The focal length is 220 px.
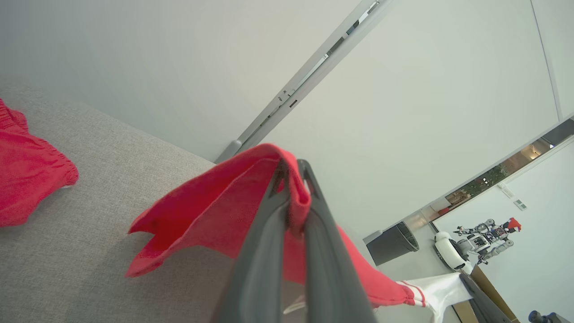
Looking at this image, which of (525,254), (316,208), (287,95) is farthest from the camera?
(525,254)

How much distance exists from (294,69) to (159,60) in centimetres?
40.2

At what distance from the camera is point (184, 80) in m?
0.666

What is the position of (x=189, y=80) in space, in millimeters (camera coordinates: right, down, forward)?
(-302, -231, 668)

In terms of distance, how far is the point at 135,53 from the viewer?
0.597 meters

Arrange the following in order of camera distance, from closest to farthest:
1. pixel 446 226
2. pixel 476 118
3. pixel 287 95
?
pixel 287 95, pixel 476 118, pixel 446 226

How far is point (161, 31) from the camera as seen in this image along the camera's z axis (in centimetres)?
57.4

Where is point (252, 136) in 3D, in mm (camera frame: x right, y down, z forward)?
(-135, -72, 849)

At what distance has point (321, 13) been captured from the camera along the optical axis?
0.608 m

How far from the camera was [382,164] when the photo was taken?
1.014 meters

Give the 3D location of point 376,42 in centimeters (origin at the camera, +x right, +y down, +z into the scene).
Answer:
(28.1, -35.6, 68.4)

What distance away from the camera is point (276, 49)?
65.2cm

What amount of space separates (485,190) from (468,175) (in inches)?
125.07

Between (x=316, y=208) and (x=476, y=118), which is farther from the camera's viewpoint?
(x=476, y=118)

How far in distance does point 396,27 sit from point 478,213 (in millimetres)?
3950

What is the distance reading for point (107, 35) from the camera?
1.826 ft

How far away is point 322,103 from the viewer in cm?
79.6

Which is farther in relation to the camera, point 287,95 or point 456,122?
point 456,122

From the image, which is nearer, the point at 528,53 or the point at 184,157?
the point at 184,157

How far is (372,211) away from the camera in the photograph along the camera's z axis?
4.007ft

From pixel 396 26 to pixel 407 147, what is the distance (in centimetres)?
51.1

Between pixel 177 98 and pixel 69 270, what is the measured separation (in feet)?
1.937

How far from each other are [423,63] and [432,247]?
3.344 m
